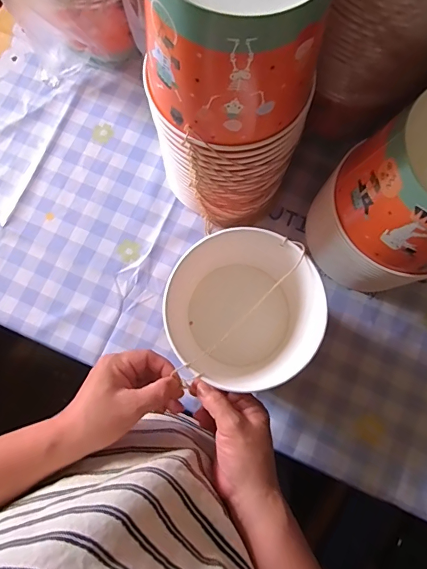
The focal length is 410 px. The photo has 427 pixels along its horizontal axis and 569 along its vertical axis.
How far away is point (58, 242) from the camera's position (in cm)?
57.1

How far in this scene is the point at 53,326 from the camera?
1.815 feet

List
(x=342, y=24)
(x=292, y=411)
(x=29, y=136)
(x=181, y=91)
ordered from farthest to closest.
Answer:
(x=29, y=136) → (x=292, y=411) → (x=342, y=24) → (x=181, y=91)

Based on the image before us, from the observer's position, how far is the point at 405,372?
54.9cm

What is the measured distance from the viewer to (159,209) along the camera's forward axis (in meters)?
0.578

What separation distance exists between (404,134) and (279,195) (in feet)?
0.895

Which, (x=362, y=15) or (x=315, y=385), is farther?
(x=315, y=385)

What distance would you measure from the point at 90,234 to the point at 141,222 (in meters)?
0.073

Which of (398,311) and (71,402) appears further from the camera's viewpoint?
(398,311)

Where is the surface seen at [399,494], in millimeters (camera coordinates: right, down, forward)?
(226, 253, 532)

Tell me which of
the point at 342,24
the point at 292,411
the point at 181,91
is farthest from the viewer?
the point at 292,411

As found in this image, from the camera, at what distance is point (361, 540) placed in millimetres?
817

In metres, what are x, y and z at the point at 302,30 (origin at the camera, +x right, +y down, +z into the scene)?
(0.060, -0.170, 0.258)

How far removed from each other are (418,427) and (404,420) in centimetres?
1.8

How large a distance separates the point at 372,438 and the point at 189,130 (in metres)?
0.438

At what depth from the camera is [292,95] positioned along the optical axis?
32.2 centimetres

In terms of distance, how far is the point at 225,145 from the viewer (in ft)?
1.185

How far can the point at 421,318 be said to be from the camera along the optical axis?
21.95 inches

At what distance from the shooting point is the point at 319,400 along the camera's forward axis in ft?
1.789

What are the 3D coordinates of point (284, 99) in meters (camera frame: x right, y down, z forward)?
(0.058, -0.151, 0.320)

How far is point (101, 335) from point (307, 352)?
10.83 inches

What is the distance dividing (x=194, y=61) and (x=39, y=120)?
16.51 inches

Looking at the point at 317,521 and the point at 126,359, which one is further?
the point at 317,521
